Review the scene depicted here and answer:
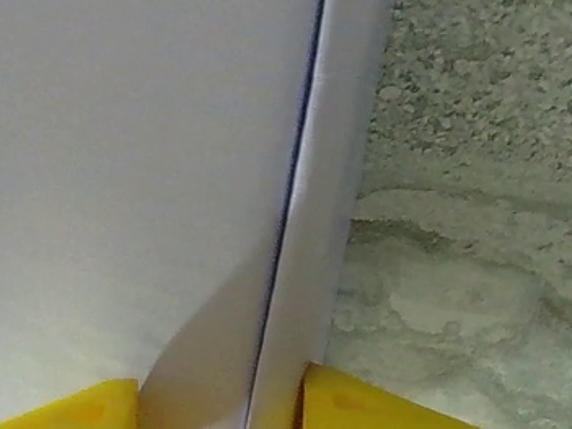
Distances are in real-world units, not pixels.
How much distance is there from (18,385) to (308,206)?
0.249ft

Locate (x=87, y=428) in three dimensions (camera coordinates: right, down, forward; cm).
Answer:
(-2.4, 2.6, 7.6)

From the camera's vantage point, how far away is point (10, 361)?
13.2 centimetres

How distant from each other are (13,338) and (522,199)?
10.2cm

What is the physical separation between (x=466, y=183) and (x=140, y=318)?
64mm

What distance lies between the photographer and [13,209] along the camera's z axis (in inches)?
4.90

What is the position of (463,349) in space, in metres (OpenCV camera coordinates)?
(0.032, 0.024, 0.122)

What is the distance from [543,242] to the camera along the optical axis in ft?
0.37

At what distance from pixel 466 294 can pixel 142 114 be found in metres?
0.07

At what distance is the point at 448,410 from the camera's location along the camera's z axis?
126mm

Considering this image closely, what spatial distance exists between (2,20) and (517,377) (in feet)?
0.38

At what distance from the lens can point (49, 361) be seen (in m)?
0.13

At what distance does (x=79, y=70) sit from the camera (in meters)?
0.12

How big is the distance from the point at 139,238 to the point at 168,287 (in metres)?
0.01

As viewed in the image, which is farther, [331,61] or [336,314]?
[336,314]

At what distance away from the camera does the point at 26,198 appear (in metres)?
0.12

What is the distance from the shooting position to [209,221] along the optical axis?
0.376 ft

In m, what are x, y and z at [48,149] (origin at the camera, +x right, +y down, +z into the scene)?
(-0.047, -0.013, 0.120)

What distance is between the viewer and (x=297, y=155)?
0.11 m
